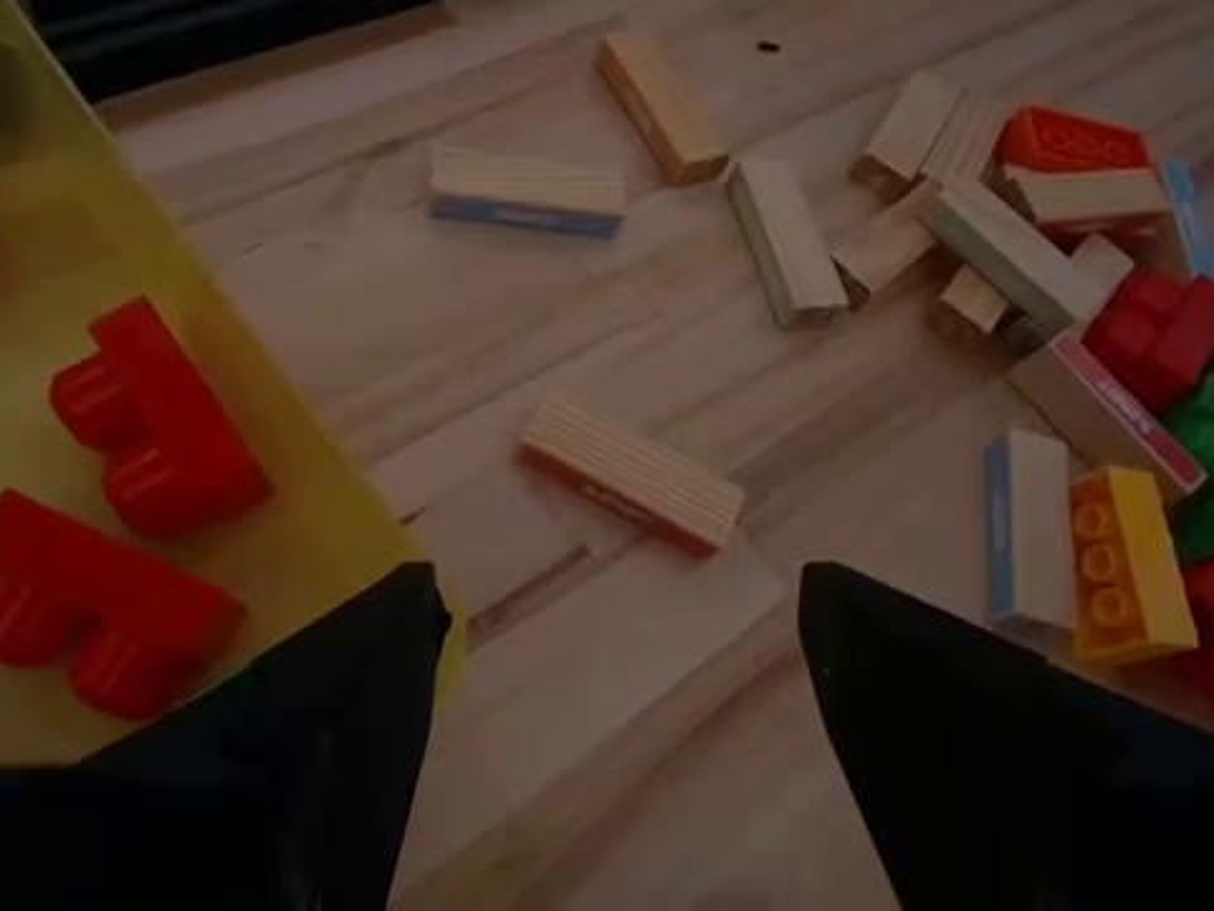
[INFO] object length the wooden bar at [628, 477]: 3 inches
[INFO] camera range to the wooden bar at [628, 477]: 11 inches
[INFO] estimated width of the wooden bar at [628, 477]: 1 inch
